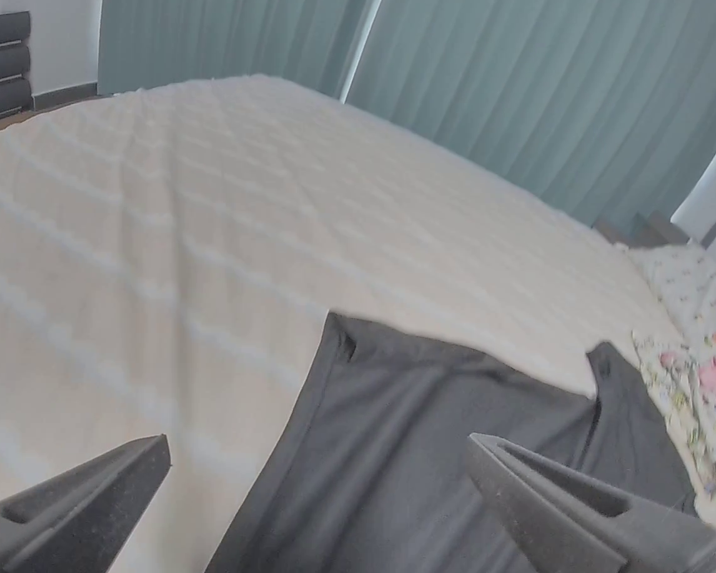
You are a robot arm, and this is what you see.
Range to the point at 495,239?
A) 0.100 metres
B) 0.612 metres
C) 0.335 metres
D) 0.183 metres
Answer: B) 0.612 metres
Range to the point at 298,245?
A) 0.628 metres
B) 0.348 metres
Answer: B) 0.348 metres
Range to the point at 172,320?
A) 0.143 metres
B) 0.217 metres
Answer: B) 0.217 metres
Range to the point at 469,258?
A) 0.994 metres
B) 0.497 metres
Answer: B) 0.497 metres
Range to the point at 175,65?
A) 0.389 metres
B) 1.357 metres
C) 0.726 metres
D) 2.534 metres
Answer: B) 1.357 metres
